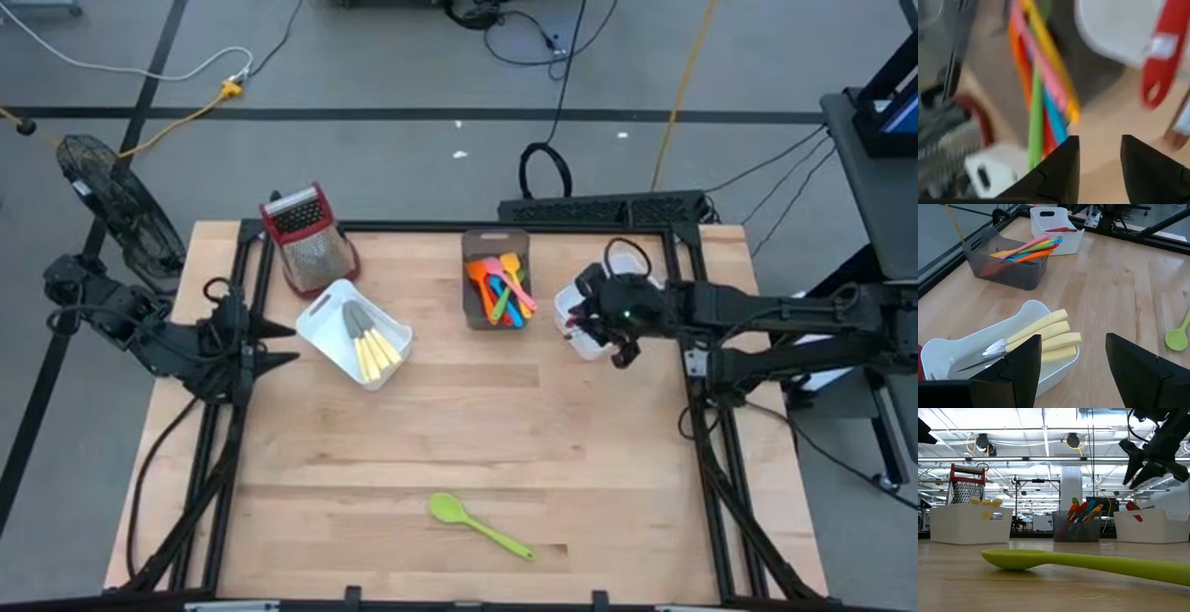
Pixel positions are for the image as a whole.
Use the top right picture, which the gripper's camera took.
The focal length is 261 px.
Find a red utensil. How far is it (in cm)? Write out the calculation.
Pixel: (1175, 28)
Endpoints: (1156, 25), (1187, 35)
Apparent size = √((1187 - 1156)² + (35 - 25)²) = 33 px
Real size ≈ 1.6 cm
Depth = focal length × real size / apparent size = 261 × 1.6 / 33 = 12.7 cm
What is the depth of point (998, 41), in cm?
35.3
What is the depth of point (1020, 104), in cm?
32.2
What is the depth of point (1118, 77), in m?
0.267
